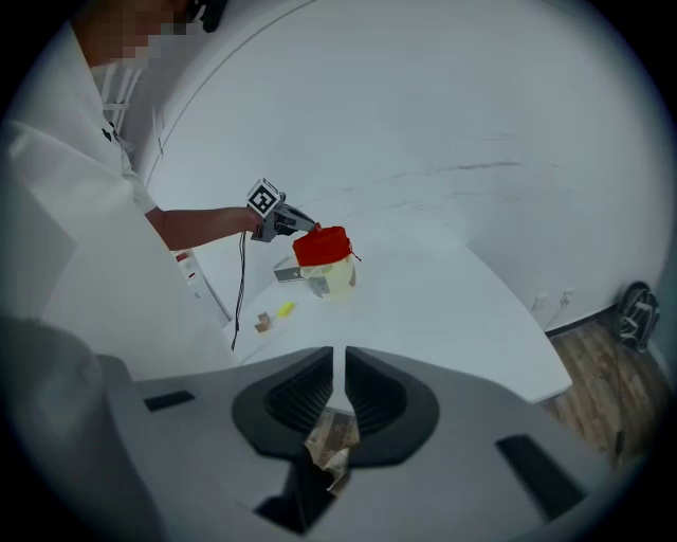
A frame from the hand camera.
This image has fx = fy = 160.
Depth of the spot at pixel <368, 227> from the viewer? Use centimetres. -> Around 66.5 centimetres
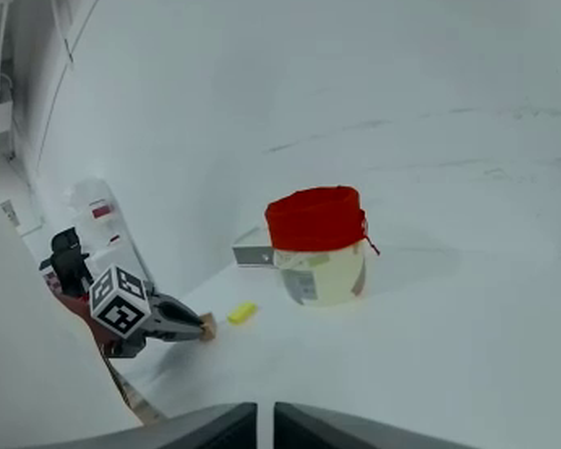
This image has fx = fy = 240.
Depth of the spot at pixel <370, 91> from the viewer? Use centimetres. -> Around 53.9 centimetres
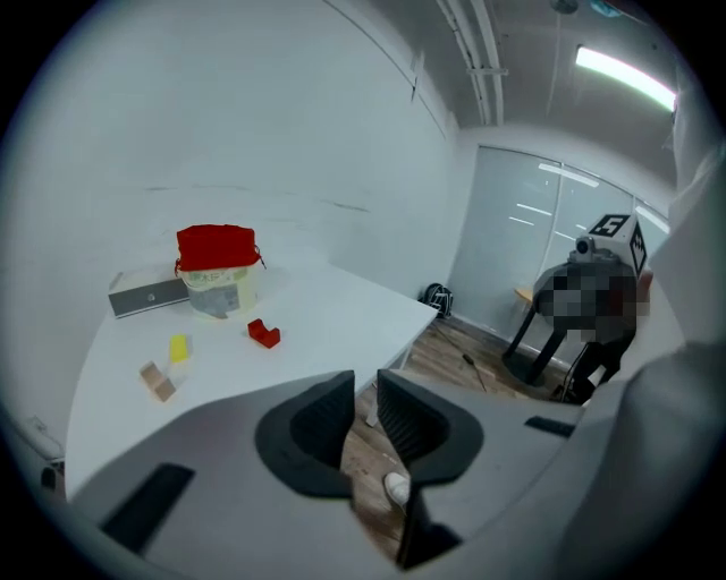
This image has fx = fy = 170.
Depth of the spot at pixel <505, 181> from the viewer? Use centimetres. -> Around 152.2 centimetres
